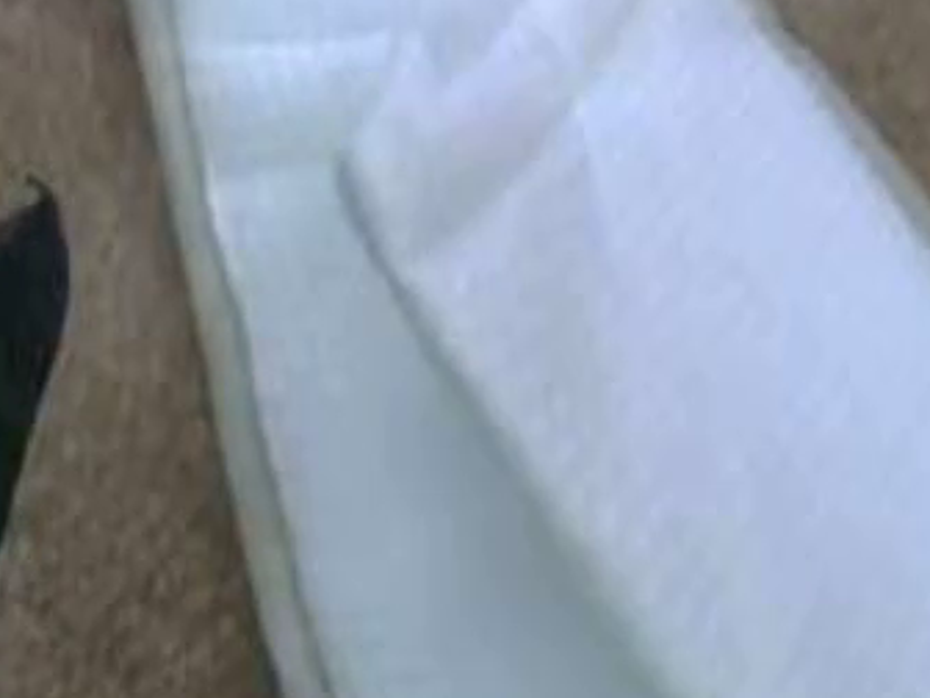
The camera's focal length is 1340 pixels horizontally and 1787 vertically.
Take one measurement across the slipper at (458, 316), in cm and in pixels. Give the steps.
Physical size: about 9.8 cm
Edges: (213, 404), (894, 162)
Size in the image = sqrt((894 - 213)^2 + (404 - 162)^2) = 723 px
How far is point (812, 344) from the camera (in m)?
0.170
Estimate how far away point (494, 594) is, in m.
0.166
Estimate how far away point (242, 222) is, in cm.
18.8
